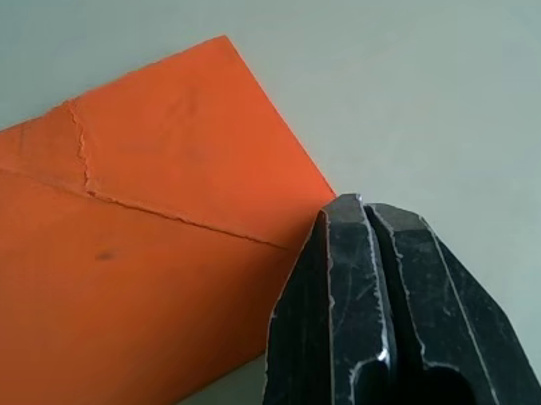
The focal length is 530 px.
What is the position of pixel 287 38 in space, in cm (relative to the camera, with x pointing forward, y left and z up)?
(13.5, -0.4, 4.3)

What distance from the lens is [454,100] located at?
0.405ft

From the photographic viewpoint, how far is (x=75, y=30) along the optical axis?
0.451ft

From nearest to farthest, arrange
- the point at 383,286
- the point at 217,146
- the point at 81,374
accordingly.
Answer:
the point at 383,286 → the point at 81,374 → the point at 217,146

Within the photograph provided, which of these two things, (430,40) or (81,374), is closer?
(81,374)

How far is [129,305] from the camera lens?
98 mm

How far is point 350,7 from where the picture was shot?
141 millimetres

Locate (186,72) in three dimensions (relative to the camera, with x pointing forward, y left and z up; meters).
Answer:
(0.129, 0.020, 0.032)

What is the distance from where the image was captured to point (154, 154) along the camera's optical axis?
114 millimetres

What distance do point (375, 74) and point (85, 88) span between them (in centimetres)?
6.9

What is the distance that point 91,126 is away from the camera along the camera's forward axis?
0.12m

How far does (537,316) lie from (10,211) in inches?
4.09

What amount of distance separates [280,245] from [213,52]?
2.15 inches

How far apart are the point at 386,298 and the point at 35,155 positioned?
0.276 feet

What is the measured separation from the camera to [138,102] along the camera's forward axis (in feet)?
0.41

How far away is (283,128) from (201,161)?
0.066 ft

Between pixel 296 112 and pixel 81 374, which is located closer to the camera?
pixel 81 374

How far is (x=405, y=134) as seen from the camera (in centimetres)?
12.0

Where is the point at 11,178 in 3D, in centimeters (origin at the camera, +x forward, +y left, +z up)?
(11.2, 5.2, 0.5)

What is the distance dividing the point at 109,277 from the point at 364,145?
0.06m

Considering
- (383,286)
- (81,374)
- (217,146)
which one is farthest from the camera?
(217,146)

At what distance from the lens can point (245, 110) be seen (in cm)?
12.1

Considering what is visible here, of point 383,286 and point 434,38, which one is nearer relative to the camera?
point 383,286
